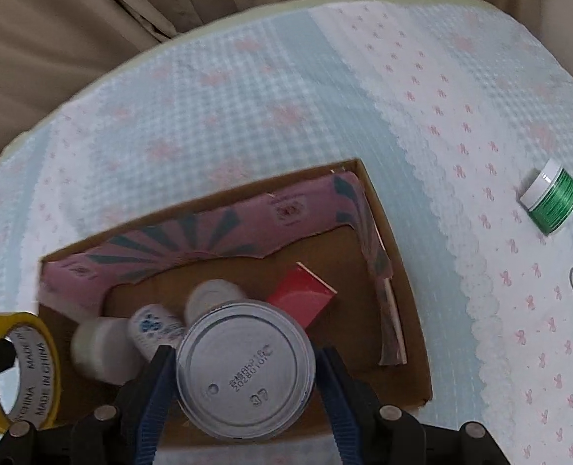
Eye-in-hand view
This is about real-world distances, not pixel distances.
distance from the spot at pixel (370, 421) to the spot at pixel (326, 96) is roughly 14.6 inches
The z-distance from the camera to the spot at pixel (255, 71) is 15.9 inches.
In the comparison between the spot at pixel (323, 324) and the spot at pixel (370, 421), the closer to the camera is the spot at pixel (370, 421).
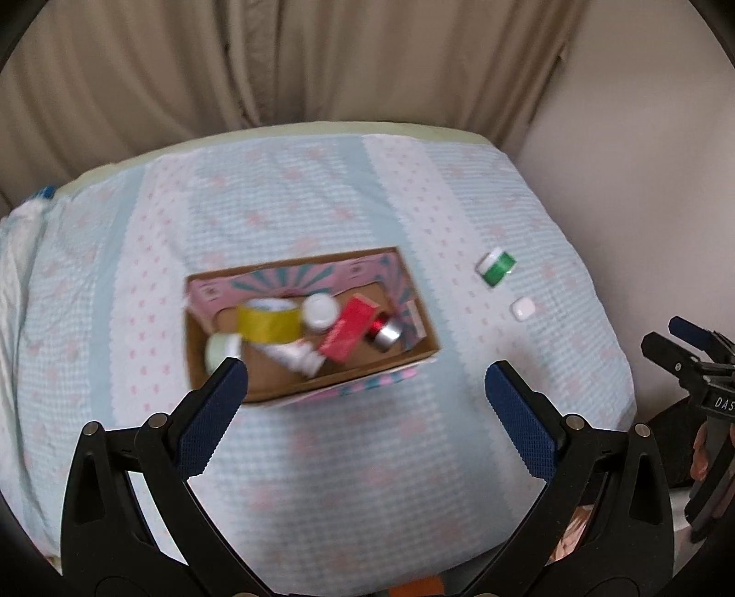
distance from the spot at pixel (279, 239) to the spot at pixel (133, 267) is roughly 12.1 inches
The z-distance from the camera to the spot at pixel (387, 126) is 29.3 inches.
In the comparison between the spot at pixel (129, 216) and the spot at pixel (603, 289), the closer to the camera is the spot at pixel (129, 216).
